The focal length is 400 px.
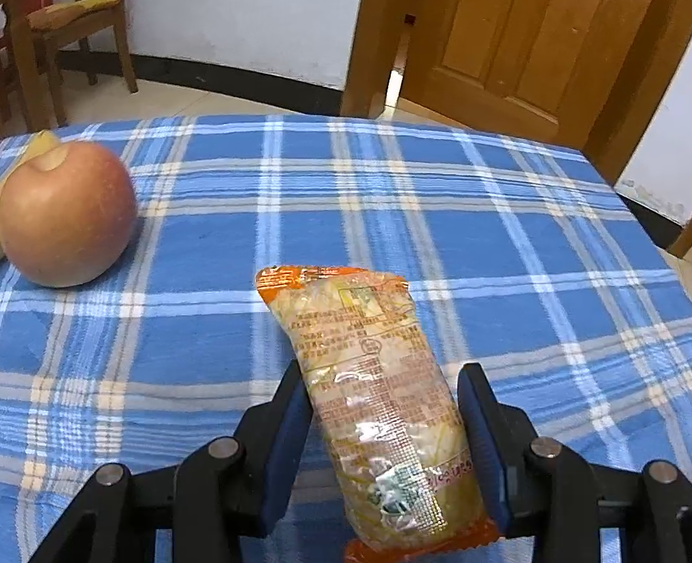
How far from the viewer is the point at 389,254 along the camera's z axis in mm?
212

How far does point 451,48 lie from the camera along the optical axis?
52.01 inches

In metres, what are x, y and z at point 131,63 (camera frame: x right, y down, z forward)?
(-1.018, -0.977, 1.460)

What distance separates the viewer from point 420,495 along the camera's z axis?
89mm

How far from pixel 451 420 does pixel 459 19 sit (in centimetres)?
156.3

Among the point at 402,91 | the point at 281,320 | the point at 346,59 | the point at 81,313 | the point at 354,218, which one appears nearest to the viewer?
the point at 281,320

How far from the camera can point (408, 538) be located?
3.33 inches

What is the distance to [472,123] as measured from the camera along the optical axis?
4.807 feet

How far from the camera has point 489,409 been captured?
0.300ft

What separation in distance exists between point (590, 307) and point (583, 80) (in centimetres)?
133.9

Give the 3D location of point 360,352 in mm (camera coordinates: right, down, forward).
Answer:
(4, 20, 114)

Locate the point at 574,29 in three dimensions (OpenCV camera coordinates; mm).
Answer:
(758, -863, 1008)

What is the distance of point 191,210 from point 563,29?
1425 millimetres

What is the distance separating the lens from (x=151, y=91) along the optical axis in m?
1.450

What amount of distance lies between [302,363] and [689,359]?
0.796 ft

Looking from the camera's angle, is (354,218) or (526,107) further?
(526,107)

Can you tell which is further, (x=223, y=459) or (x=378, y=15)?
(x=378, y=15)

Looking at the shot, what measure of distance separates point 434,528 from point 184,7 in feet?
5.600

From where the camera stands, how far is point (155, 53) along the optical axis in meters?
1.392

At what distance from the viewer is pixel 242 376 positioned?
15.8 cm

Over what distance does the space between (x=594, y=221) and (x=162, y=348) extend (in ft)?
0.974

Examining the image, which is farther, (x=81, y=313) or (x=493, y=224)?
(x=493, y=224)

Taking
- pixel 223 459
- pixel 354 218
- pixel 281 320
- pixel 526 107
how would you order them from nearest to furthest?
pixel 223 459
pixel 281 320
pixel 354 218
pixel 526 107
